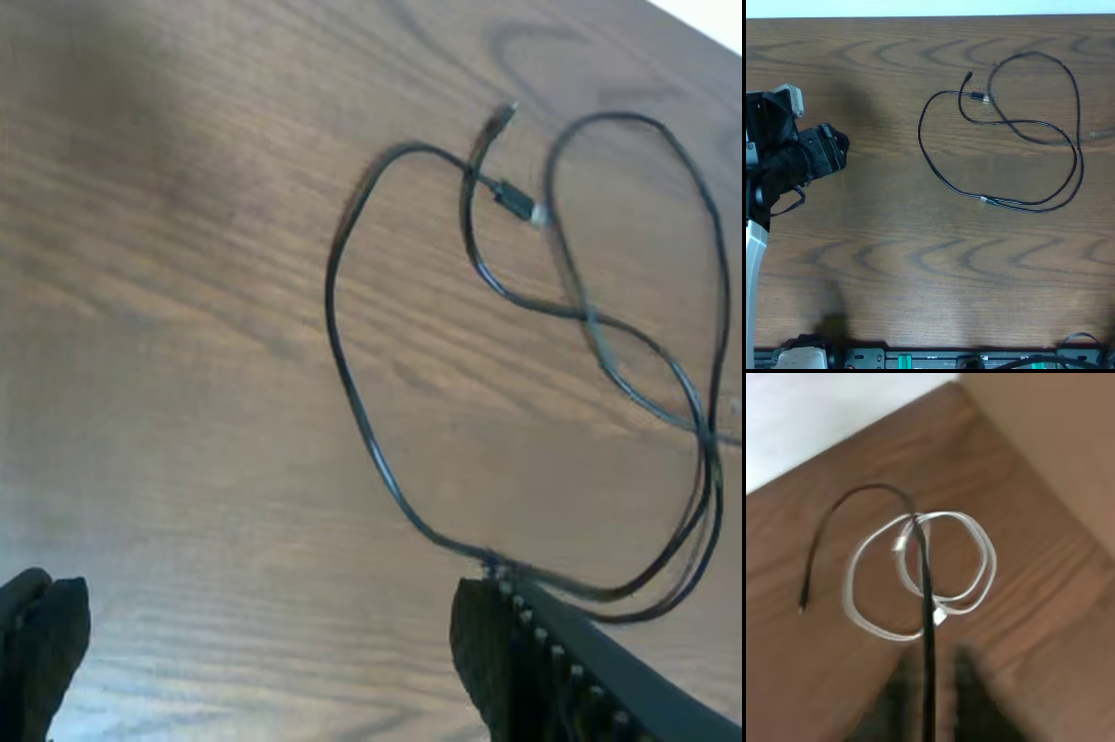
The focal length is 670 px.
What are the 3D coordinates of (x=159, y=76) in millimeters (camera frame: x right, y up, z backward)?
(-111, 154, -338)

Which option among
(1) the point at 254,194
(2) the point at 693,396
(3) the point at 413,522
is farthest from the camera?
(2) the point at 693,396

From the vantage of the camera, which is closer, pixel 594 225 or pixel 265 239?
pixel 265 239

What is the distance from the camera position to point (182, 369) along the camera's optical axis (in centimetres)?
32.8

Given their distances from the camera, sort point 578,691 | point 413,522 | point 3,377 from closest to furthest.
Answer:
point 578,691 → point 3,377 → point 413,522

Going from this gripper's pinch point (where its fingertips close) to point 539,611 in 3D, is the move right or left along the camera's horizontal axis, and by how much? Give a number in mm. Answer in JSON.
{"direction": "right", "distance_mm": 35}

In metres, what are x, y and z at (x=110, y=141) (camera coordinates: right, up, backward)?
(-0.131, 0.115, -0.320)

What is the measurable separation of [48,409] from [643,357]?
41.0cm

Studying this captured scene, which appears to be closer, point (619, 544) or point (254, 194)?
point (254, 194)

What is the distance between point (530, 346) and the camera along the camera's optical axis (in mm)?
456

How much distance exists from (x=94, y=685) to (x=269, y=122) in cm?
30.2

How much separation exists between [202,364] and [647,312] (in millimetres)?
344

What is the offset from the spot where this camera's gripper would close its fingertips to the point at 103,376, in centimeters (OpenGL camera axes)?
(-11.3, 3.1, -21.3)

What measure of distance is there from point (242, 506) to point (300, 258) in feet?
0.45

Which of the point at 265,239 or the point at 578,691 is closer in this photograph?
the point at 578,691

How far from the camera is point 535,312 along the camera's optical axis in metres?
0.46

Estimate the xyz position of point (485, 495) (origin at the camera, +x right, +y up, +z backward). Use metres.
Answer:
(0.068, -0.076, -0.422)

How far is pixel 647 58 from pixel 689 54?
0.06 meters

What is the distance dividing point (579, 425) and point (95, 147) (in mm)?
348

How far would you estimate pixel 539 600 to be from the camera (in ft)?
0.28

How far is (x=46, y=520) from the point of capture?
28.6cm

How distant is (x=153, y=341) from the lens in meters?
0.32

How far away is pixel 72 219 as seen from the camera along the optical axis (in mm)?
306

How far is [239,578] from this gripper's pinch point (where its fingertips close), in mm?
254

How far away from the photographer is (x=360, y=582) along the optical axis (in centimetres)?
36.9

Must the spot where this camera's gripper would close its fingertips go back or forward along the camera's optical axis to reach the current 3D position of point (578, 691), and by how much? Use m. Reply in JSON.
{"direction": "back", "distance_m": 0.021}

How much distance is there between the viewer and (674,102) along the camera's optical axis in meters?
0.57
